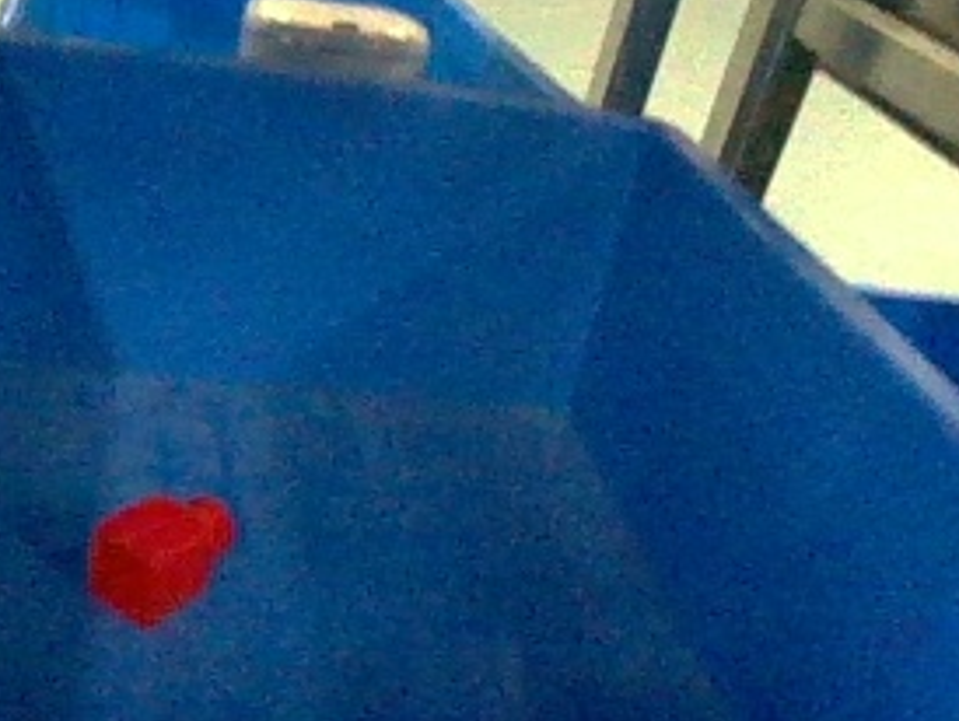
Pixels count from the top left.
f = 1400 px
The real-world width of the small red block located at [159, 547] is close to 57 millimeters.
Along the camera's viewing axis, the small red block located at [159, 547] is 535 millimeters out.
